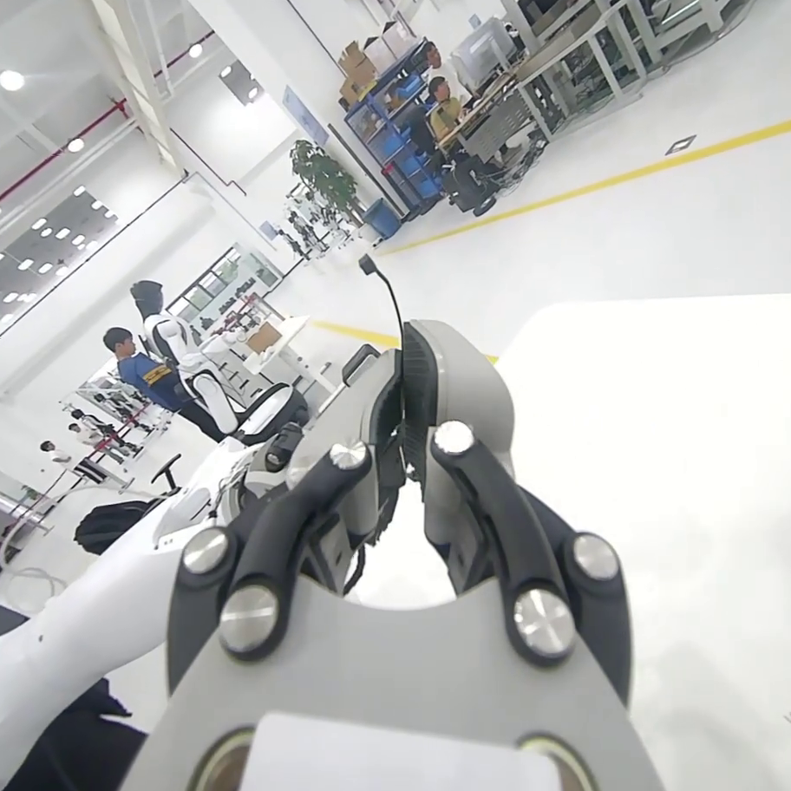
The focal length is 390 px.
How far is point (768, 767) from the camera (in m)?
0.24
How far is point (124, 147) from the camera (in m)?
5.92
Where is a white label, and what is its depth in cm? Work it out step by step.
Position in the image: (315, 774)
Endpoints: (245, 773), (557, 773)
Size in pixels = 557 − 245 = 312 px
True size ≈ 3.7 cm
Distance from the camera = focal length × true size / size in pixels = 390 × 3.7 / 312 = 4.6 cm
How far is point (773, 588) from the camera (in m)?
0.29
